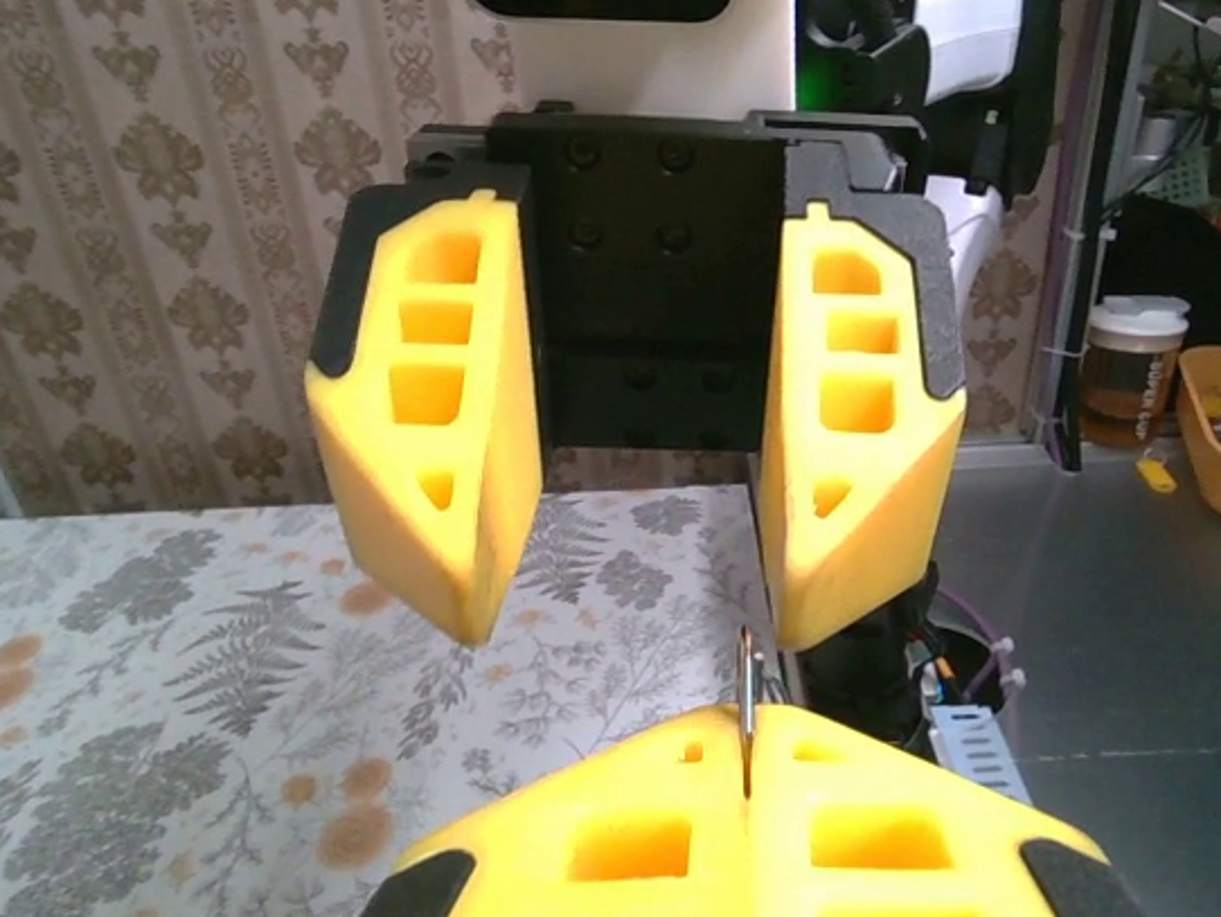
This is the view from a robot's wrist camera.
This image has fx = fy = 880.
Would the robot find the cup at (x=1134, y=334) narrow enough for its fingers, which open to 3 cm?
no
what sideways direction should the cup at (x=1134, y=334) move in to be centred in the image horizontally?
left
